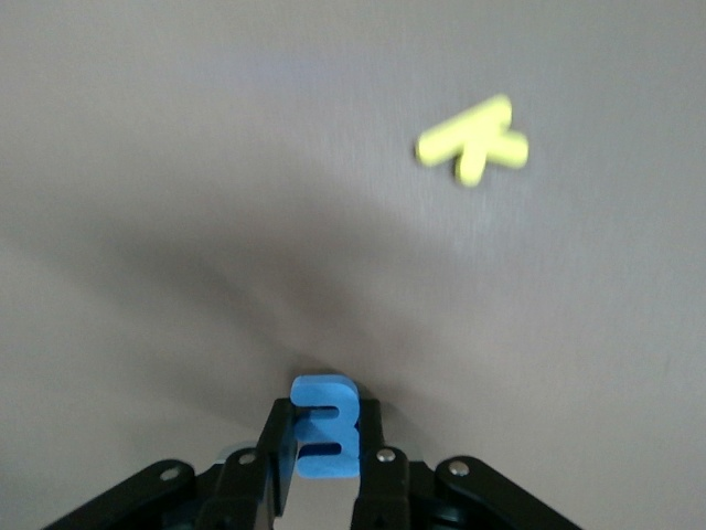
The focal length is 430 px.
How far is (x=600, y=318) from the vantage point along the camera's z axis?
155mm

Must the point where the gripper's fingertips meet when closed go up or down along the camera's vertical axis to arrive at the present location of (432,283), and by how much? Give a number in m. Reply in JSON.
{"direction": "up", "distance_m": 0.054}

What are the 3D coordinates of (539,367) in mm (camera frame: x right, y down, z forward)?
(68, 37, 157)

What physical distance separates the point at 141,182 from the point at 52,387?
84 mm

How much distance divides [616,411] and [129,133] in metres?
0.203

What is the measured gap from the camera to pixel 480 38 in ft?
0.457

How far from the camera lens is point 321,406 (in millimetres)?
153

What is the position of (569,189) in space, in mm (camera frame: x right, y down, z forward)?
(74, -27, 147)

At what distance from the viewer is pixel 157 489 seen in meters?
0.103

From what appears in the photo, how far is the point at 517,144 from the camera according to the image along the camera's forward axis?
0.463ft

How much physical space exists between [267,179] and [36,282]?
0.298 ft

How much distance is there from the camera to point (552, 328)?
0.509 ft

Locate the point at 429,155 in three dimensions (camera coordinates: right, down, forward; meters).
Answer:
(0.025, -0.037, 0.142)

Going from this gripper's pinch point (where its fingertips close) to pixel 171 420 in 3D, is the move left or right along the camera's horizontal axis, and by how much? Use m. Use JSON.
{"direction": "left", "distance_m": 0.059}

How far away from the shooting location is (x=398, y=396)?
0.159m

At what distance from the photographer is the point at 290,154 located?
0.145 m

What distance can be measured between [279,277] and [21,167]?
9.5cm

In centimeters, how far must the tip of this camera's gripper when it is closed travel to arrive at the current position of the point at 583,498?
10.5

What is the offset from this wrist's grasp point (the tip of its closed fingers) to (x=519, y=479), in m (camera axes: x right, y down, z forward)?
(0.074, 0.023, 0.001)

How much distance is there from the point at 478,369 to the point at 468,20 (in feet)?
0.394

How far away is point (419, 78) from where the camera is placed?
14.1 centimetres
